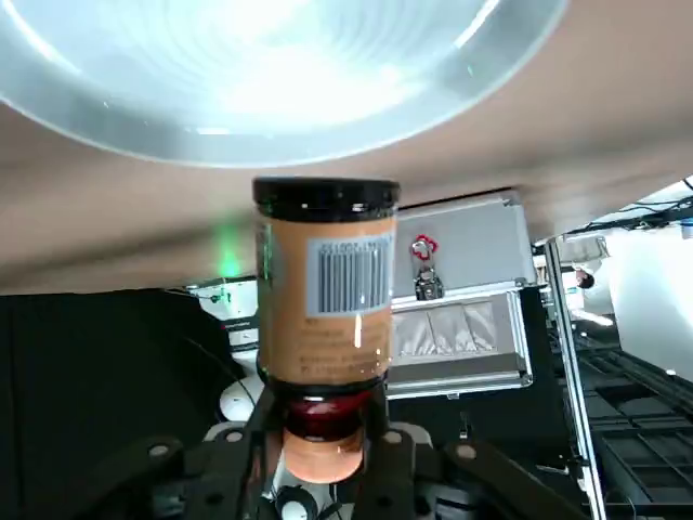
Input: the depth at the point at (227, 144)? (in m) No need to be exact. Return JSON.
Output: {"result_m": 0.22}
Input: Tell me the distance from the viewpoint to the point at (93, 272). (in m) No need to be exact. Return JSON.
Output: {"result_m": 0.67}
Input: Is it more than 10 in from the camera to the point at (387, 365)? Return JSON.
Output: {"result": false}
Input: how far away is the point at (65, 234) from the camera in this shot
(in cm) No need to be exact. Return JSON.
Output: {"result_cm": 40}
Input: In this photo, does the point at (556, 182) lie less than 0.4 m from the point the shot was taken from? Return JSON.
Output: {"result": false}
